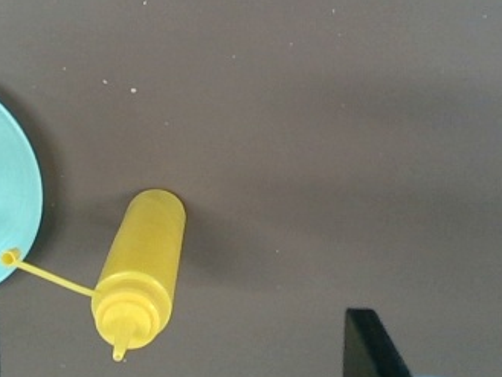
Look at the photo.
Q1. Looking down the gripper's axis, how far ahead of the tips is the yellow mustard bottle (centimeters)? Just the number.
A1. 16.7

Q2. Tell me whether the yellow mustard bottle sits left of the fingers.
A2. Yes

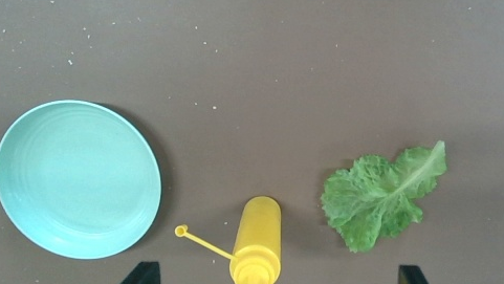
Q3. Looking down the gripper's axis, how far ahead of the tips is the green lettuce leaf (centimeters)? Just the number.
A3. 32.3

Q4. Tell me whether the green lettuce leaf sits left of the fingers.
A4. No

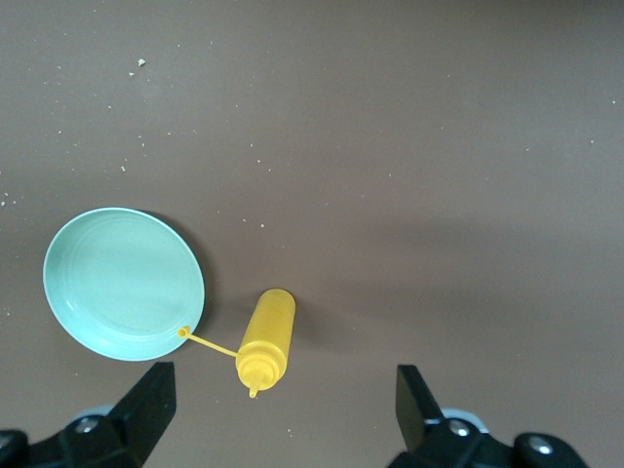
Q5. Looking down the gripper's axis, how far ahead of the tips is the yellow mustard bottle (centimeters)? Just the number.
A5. 17.2

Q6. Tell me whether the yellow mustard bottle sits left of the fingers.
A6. Yes

